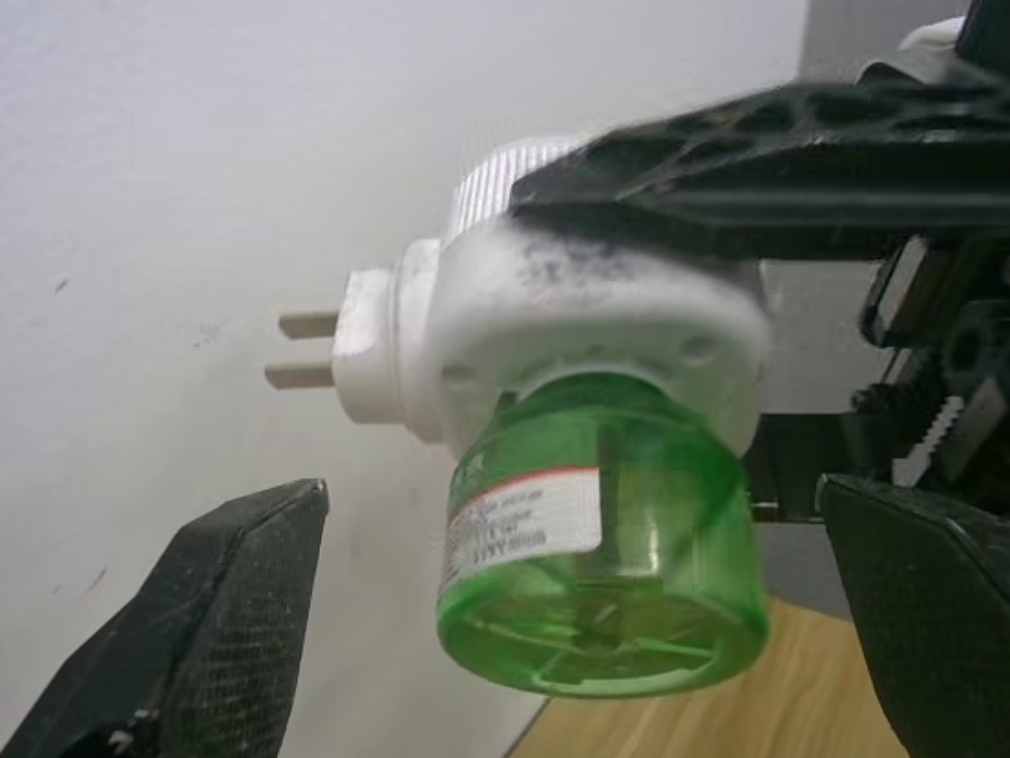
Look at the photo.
<question>The green liquid bottle at (599,550) — how wide is it in reality in meters? Tell me briefly.</question>
<answer>My estimate is 0.039 metres.</answer>
<question>The green liquid bottle at (599,550) is how far from the camera in meters? Tell me briefly.</question>
<answer>Looks like 0.082 metres.</answer>
